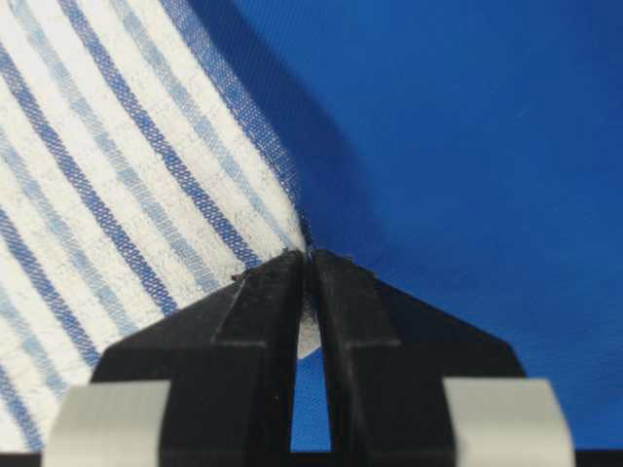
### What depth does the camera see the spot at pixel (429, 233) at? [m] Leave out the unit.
0.167

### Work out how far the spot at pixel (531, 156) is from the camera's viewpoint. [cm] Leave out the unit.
16.2

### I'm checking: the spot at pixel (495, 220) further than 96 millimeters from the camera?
yes

